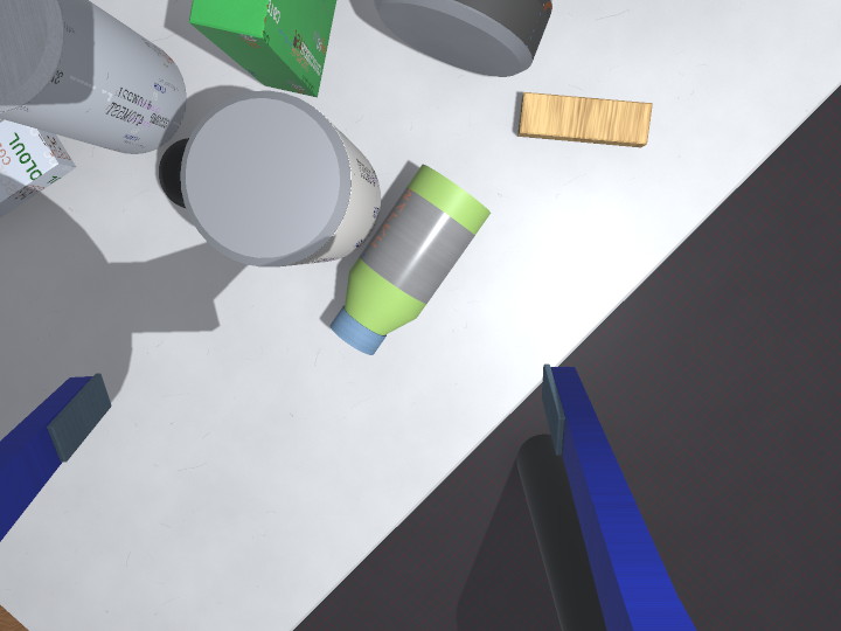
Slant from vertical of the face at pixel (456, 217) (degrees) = 65
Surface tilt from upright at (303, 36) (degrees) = 0
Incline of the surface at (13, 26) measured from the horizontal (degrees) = 0
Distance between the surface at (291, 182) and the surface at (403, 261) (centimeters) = 8
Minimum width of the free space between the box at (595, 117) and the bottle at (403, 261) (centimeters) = 5
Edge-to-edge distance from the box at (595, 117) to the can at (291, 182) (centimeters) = 8
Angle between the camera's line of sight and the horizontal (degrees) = 83
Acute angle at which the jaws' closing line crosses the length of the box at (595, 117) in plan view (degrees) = 7
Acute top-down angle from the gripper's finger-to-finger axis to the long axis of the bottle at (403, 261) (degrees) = 53
